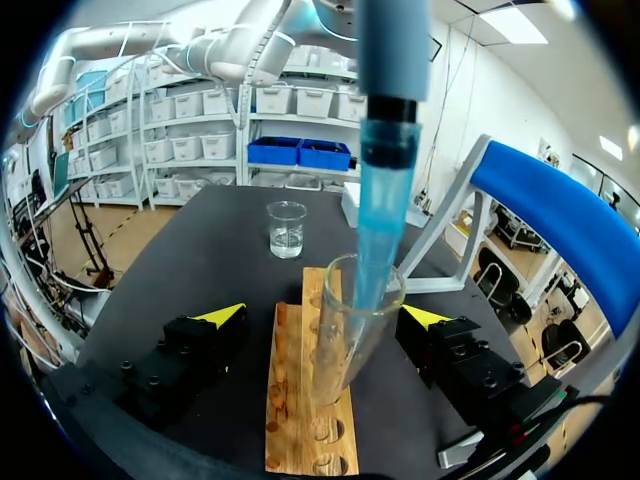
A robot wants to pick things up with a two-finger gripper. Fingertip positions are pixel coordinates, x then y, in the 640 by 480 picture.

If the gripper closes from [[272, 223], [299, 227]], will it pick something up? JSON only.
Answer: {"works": false, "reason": "too_narrow"}

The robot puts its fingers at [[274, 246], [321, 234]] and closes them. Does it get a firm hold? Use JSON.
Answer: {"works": false, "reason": "slips"}

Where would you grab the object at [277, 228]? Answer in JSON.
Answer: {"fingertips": [[260, 224], [310, 226]]}

